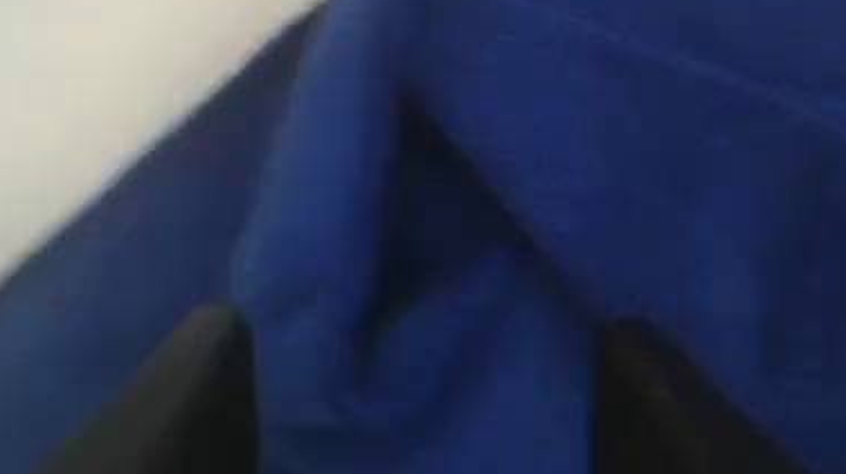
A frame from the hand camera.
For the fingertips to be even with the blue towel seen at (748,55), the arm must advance 9.4 cm.
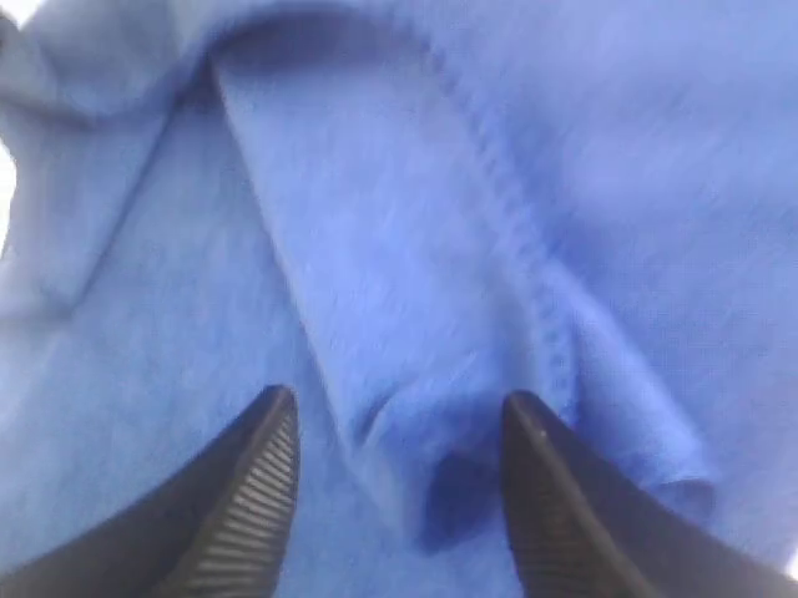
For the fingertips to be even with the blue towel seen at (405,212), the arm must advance 5.1 cm.
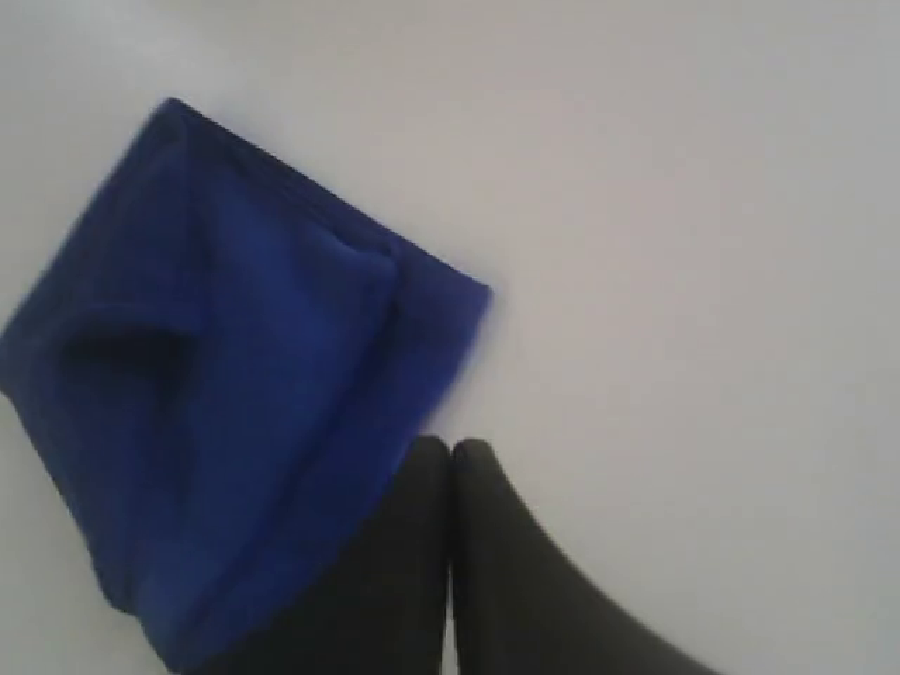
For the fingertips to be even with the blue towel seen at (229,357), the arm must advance 16.2 cm.
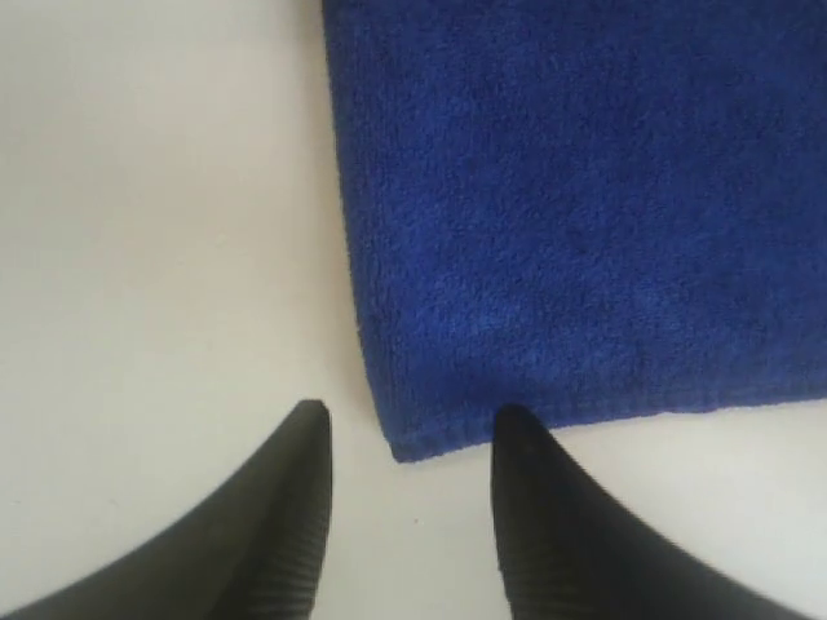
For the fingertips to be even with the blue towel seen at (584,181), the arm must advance 5.2 cm.
